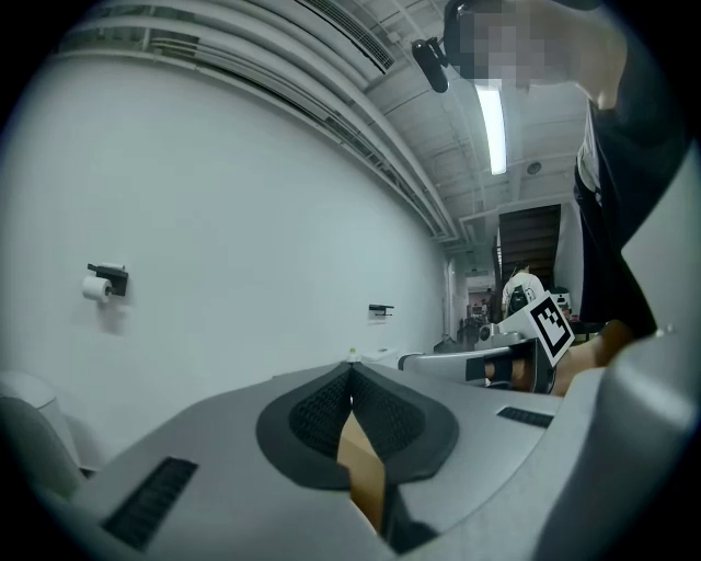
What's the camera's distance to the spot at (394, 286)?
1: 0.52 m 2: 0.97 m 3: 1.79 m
3: 1.79 m
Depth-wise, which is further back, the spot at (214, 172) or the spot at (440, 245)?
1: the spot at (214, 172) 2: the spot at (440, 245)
2: the spot at (440, 245)
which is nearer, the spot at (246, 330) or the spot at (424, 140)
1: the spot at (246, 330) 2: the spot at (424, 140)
1: the spot at (246, 330)
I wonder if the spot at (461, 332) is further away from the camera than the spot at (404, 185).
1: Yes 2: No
1: Yes
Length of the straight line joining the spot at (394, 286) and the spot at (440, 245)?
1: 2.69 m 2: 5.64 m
1: 2.69 m
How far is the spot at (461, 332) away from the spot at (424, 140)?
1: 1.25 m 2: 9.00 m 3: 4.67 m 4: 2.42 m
3: 4.67 m
